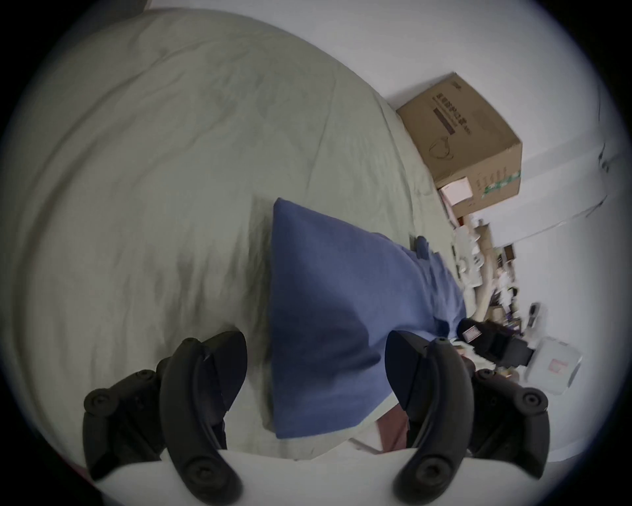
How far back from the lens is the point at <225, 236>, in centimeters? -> 10.7
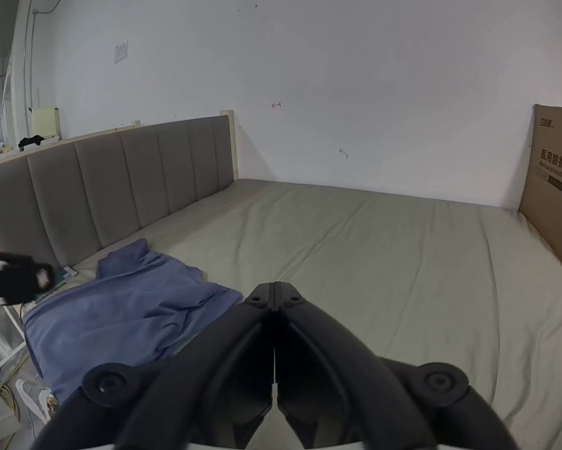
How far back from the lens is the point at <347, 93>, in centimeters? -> 89.7
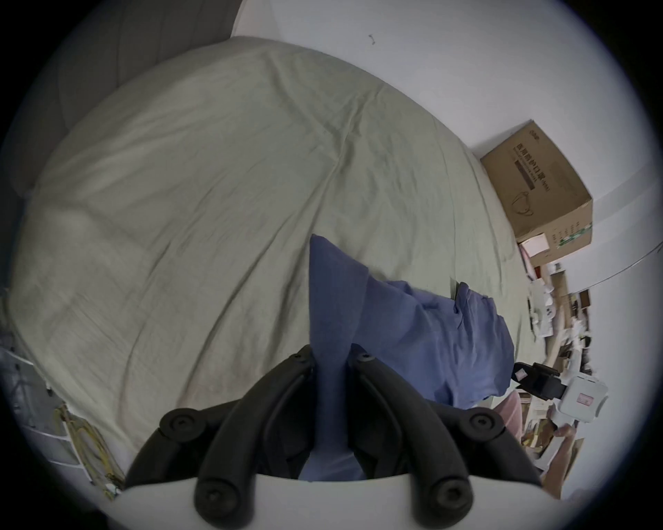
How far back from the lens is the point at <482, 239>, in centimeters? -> 39.4
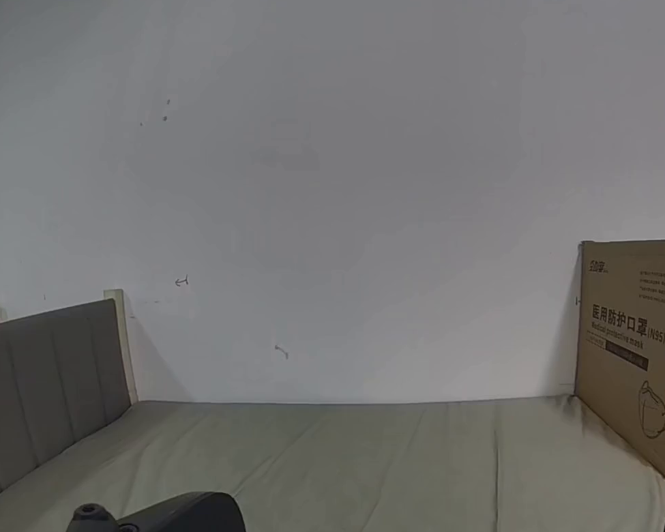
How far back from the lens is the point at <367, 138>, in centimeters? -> 112.1
